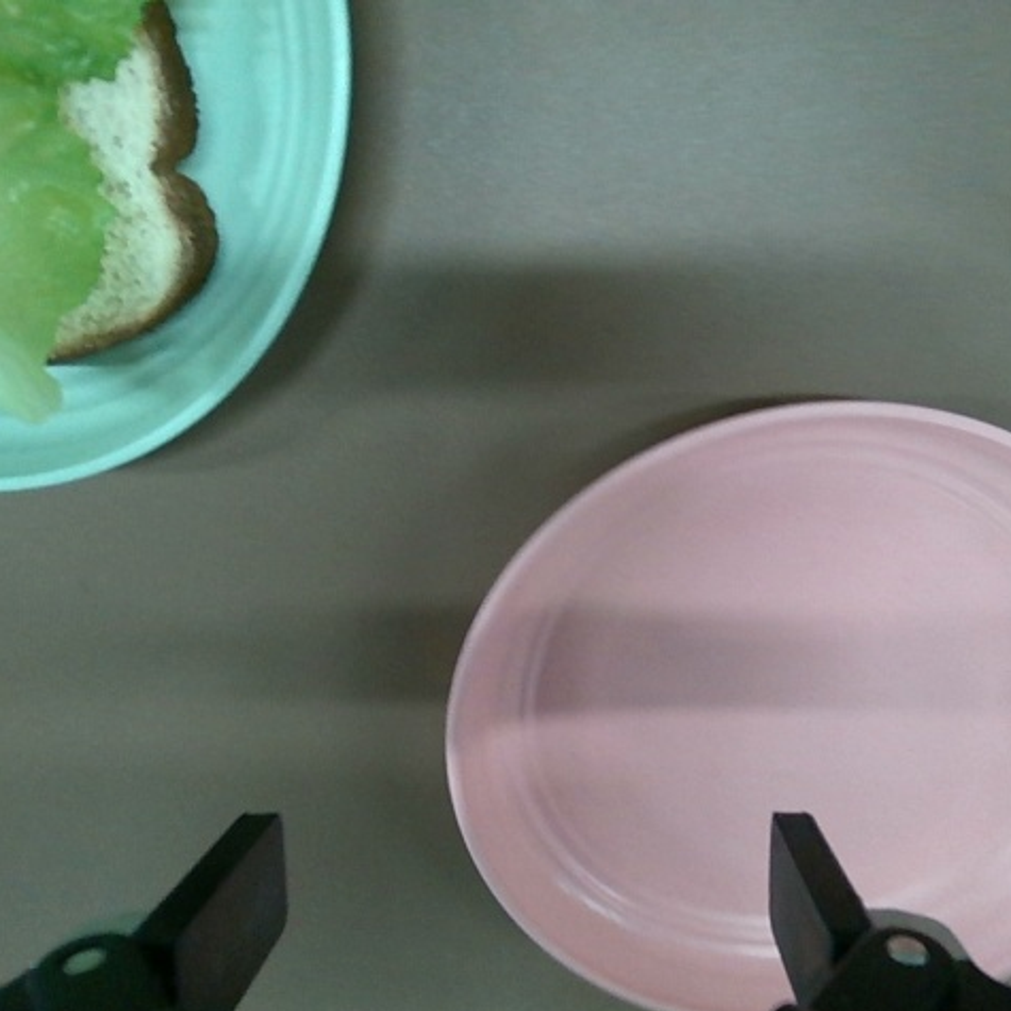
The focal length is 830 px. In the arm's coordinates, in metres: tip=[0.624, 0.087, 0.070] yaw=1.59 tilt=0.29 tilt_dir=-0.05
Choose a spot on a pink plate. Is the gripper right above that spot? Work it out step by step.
Pink plate: at (875, 618)
Where the gripper would land: (548, 655)
Error right in the picture ≈ 0.090 m
Error up in the picture ≈ 0.008 m
Picture right, in the arm's axes = (cos(yaw), sin(yaw)) = (cos(1.59), sin(1.59)) = (-0.019, 1.000)
Picture up, in the arm's axes = (-sin(yaw), cos(yaw)) = (-1.000, -0.019)
Move = error right × picture right + error up × picture up = 0.090 × (-0.019, 1.000) + 0.008 × (-1.000, -0.019) = (-0.010, 0.090) m
New position = tip + move = (0.624, 0.087) + (-0.010, 0.090) = (0.614, 0.177) m
Length of the move = √((-0.010)² + 0.090²) = 0.091 m
Lined up (within 0.02 m)? 0.091 ≥ 0.02, so no
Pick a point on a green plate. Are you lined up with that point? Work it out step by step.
Green plate: at (269, 62)
Where the gripper would land: (548, 655)
Error right in the picture ≈ -0.058 m
Error up in the picture ≈ 0.147 m
Picture right, in the arm's axes = (cos(yaw), sin(yaw)) = (cos(1.59), sin(1.59)) = (-0.019, 1.000)
Picture up, in the arm's axes = (-sin(yaw), cos(yaw)) = (-1.000, -0.019)
Move = error right × picture right + error up × picture up = -0.058 × (-0.019, 1.000) + 0.147 × (-1.000, -0.019) = (-0.146, -0.061) m
New position = tip + move = (0.624, 0.087) + (-0.146, -0.061) = (0.478, 0.026) m
Length of the move = √((-0.146)² + (-0.061)²) = 0.158 m
Lined up (within 0.02 m)? 0.158 ≥ 0.02, so no
